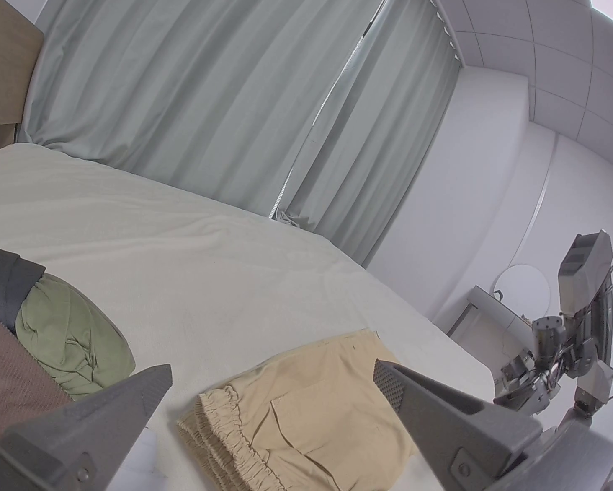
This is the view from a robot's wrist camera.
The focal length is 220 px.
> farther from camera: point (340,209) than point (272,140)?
yep
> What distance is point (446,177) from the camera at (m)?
about 1.96 m
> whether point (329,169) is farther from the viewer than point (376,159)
nope
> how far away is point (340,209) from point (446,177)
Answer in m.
about 1.18 m
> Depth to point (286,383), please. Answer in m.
about 0.22 m
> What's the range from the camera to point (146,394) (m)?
about 0.06 m
